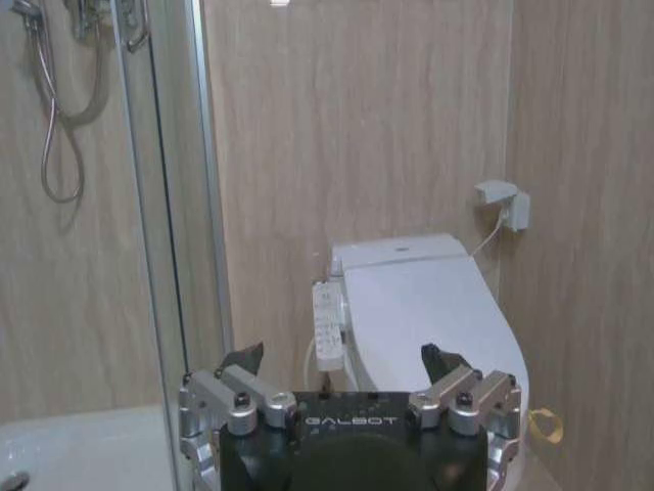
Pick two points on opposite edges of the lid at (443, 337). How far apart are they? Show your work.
Actual span ≈ 36.6 cm
Endpoints: (356, 348), (509, 329)
Apparent span = √((509 - 356)² + (348 - 329)²) = 154 px
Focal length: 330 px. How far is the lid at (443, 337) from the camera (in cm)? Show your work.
Depth = focal length × actual span / apparent span = 330 × 36.6 / 154 = 78.4 cm
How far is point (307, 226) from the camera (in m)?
1.23
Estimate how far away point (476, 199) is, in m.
1.27
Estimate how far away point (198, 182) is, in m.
1.14
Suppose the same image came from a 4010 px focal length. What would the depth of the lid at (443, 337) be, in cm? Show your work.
Depth = focal length × actual span / apparent span = 4010 × 36.6 / 154 = 953.0 cm
